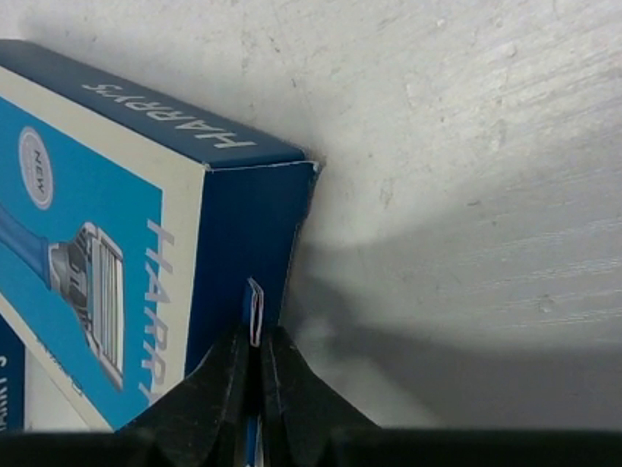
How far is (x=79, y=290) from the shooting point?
0.18 m

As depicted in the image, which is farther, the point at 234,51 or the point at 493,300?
the point at 234,51

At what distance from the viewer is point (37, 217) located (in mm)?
194

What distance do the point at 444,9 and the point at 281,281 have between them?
78 millimetres

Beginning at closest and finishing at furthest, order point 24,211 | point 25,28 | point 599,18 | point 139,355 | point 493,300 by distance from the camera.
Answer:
point 599,18
point 493,300
point 139,355
point 24,211
point 25,28

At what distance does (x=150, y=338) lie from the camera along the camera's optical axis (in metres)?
0.15

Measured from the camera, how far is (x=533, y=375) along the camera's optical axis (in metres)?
0.12

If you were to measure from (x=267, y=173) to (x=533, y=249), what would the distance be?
0.196 feet

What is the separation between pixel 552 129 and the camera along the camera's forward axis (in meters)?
0.11

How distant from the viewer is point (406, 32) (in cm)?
12.7

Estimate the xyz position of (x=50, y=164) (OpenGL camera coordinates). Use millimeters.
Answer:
(-83, 22, -179)

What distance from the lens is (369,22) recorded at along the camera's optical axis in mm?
133

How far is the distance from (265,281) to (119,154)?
0.05 metres

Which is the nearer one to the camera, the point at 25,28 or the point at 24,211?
the point at 24,211

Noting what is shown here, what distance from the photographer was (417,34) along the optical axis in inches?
4.94

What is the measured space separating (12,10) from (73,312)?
162 mm

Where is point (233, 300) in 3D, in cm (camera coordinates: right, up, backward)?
(-2.0, -1.7, -14.7)

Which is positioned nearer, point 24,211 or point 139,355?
point 139,355

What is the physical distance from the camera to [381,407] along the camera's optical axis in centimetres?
15.1

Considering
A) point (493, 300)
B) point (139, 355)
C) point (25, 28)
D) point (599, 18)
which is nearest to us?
point (599, 18)

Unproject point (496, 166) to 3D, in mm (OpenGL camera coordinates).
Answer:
(37, 13, -119)

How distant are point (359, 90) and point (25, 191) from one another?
12.9 centimetres
